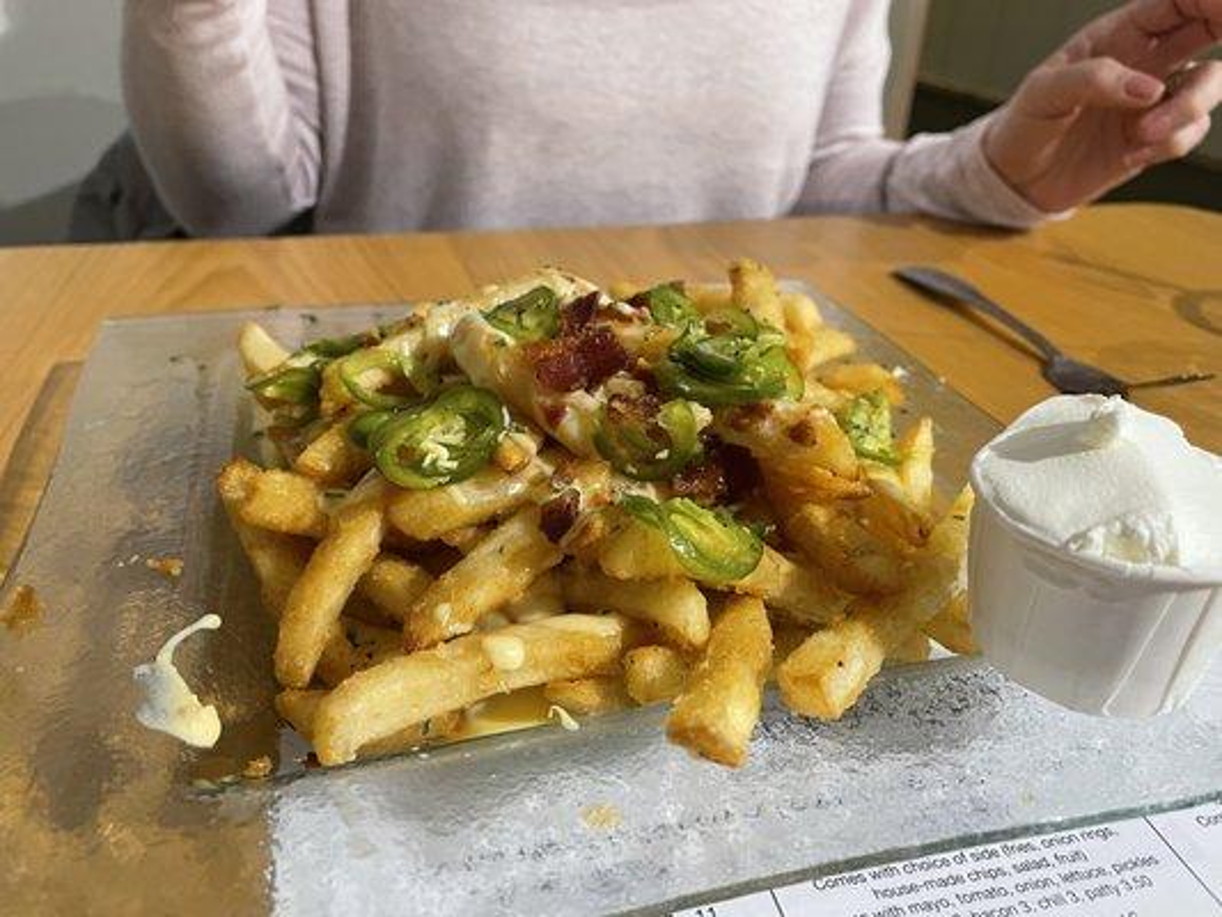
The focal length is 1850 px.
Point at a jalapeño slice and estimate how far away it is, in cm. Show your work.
Position in the image: (439, 439)
Endpoints: (377, 464), (505, 411)
Span in the image = √((505 − 377)² + (464 − 411)²) = 139 px
Actual span ≈ 3.5 cm
Depth = focal length × actual span ÷ span in the image = 1850 × 3.5 ÷ 139 = 46.6 cm
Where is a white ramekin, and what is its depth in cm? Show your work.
Position in the image: (1087, 620)
Endpoints: (968, 571), (1207, 668)
Span in the image = √((1207 − 968)² + (668 − 571)²) = 258 px
Actual span ≈ 6.1 cm
Depth = focal length × actual span ÷ span in the image = 1850 × 6.1 ÷ 258 = 43.7 cm
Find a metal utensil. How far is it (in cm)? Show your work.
Position in the image: (1044, 347)
Endpoints: (897, 269), (1202, 381)
Span in the image = √((1202 − 897)² + (381 − 269)²) = 325 px
Actual span ≈ 11.9 cm
Depth = focal length × actual span ÷ span in the image = 1850 × 11.9 ÷ 325 = 67.7 cm
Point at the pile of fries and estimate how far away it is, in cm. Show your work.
Position in the image: (590, 516)
Endpoints: (232, 516), (968, 510)
Span in the image = √((968 − 232)² + (516 − 510)²) = 736 px
Actual span ≈ 18.5 cm
Depth = focal length × actual span ÷ span in the image = 1850 × 18.5 ÷ 736 = 46.5 cm
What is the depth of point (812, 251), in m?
0.790
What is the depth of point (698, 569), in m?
0.438
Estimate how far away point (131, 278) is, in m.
0.697
